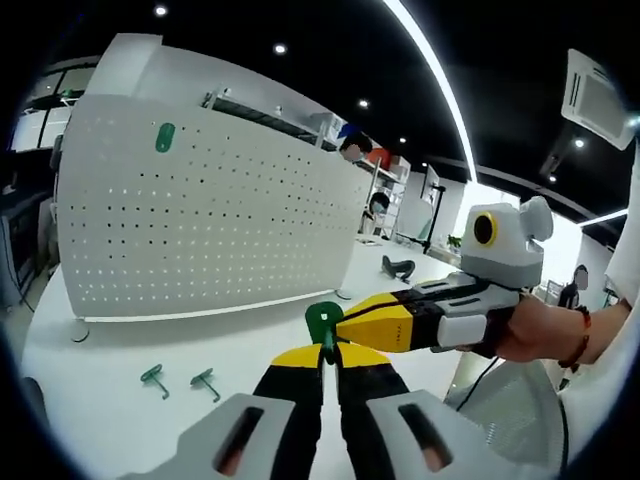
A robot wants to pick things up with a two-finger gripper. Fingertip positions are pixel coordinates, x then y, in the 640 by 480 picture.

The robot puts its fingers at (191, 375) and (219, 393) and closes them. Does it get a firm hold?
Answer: Yes

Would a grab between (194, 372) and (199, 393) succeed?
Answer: Yes

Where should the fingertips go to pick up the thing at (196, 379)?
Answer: [[199, 365], [204, 398]]

